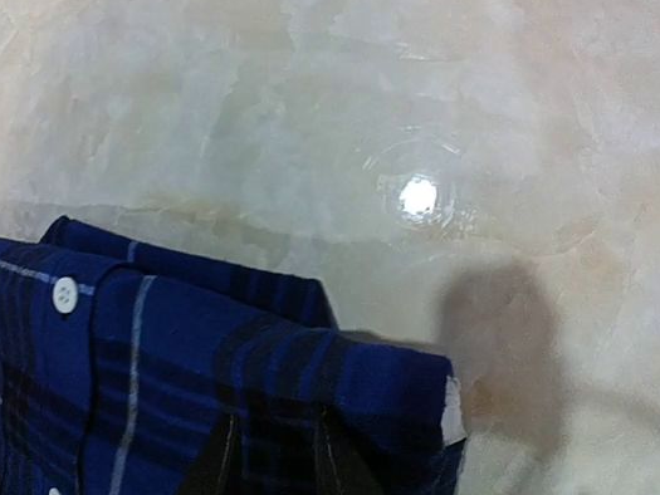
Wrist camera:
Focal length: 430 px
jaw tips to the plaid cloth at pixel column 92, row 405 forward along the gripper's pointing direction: 0.03 m
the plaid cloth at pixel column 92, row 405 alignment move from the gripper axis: left: 0.06 m, then down: 0.03 m
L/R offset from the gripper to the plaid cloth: left: 0.06 m
